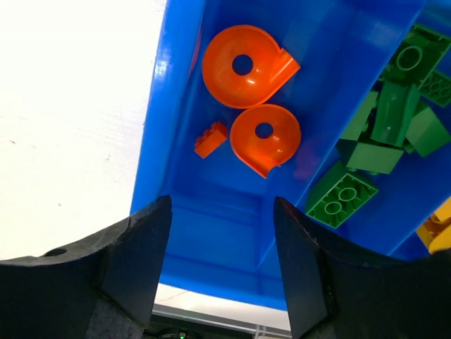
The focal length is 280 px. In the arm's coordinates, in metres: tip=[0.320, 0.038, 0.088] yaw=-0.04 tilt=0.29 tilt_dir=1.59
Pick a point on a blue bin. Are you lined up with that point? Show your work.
Blue bin: pixel (221, 253)
Going straight down, the gripper lands at: (226, 140)
Gap right in the image ≈ -0.002 m
Gap up in the image ≈ -0.066 m
Image right, in the arm's axes = (cos(yaw), sin(yaw)) = (cos(-0.04), sin(-0.04)) = (0.999, -0.040)
Image up, in the arm's axes = (-sin(yaw), cos(yaw)) = (0.040, 0.999)
Move = gap right × image right + gap up × image up = -0.002 × (0.999, -0.040) + (-0.066) × (0.040, 0.999) = (-0.005, -0.066) m
Target = tip + move = (0.320, 0.038) + (-0.005, -0.066) = (0.315, -0.028) m
Length of the move = √((-0.005)² + (-0.066)²) = 0.066 m
Lined up (within 0.02 m)? 0.066 ≥ 0.02, so no
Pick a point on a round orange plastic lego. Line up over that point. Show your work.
Round orange plastic lego: pixel (273, 66)
Going straight down, the gripper lands at: (226, 140)
Gap right in the image ≈ 0.029 m
Gap up in the image ≈ 0.057 m
Image right, in the arm's axes = (cos(yaw), sin(yaw)) = (cos(-0.04), sin(-0.04)) = (0.999, -0.040)
Image up, in the arm's axes = (-sin(yaw), cos(yaw)) = (0.040, 0.999)
Move = gap right × image right + gap up × image up = 0.029 × (0.999, -0.040) + 0.057 × (0.040, 0.999) = (0.031, 0.056) m
Target = tip + move = (0.320, 0.038) + (0.031, 0.056) = (0.351, 0.094) m
Length of the move = √(0.031² + 0.056²) = 0.064 m
Lined up to begin with (within 0.02 m)? 0.064 ≥ 0.02, so no
